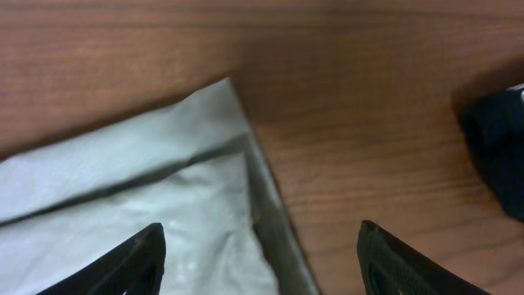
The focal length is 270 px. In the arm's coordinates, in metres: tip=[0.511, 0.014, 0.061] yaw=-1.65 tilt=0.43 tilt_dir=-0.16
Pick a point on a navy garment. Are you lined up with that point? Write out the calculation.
Navy garment: pixel (492, 119)
Where the gripper would land: (255, 203)
Gap right in the image ~ 0.133 m
Gap up in the image ~ 0.052 m
Image right, in the arm's axes = (cos(yaw), sin(yaw)) = (cos(-1.65), sin(-1.65)) = (-0.079, -0.997)
Image up, in the arm's axes = (-sin(yaw), cos(yaw)) = (0.997, -0.079)
Move = gap right * image right + gap up * image up = 0.133 * (-0.079, -0.997) + 0.052 * (0.997, -0.079) = (0.041, -0.137) m
Target = tip + move = (0.511, 0.014) + (0.041, -0.137) = (0.552, -0.123) m
Length of the move = sqrt(0.041**2 + (-0.137)**2) = 0.143 m
Lined up (within 0.02 m)? 0.143 >= 0.02, so no
